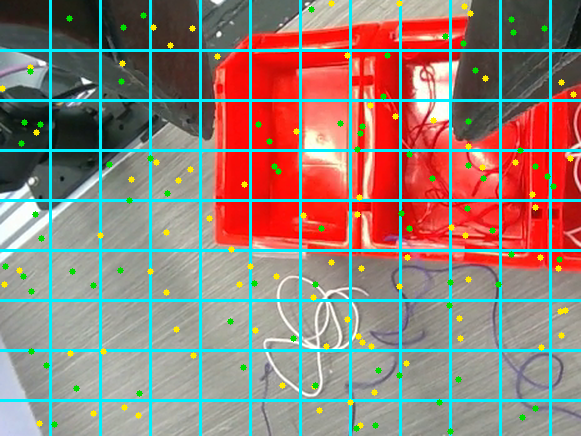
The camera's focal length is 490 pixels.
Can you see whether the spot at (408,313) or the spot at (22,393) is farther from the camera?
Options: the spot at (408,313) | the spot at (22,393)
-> the spot at (22,393)
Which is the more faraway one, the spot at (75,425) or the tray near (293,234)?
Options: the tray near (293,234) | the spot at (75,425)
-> the spot at (75,425)
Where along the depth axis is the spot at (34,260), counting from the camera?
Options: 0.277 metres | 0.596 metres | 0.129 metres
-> 0.596 metres
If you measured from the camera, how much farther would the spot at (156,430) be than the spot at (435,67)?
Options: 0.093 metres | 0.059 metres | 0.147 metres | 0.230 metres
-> 0.147 metres
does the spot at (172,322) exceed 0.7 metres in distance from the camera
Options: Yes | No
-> No
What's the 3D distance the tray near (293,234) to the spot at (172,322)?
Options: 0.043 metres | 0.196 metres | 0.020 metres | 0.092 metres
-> 0.196 metres
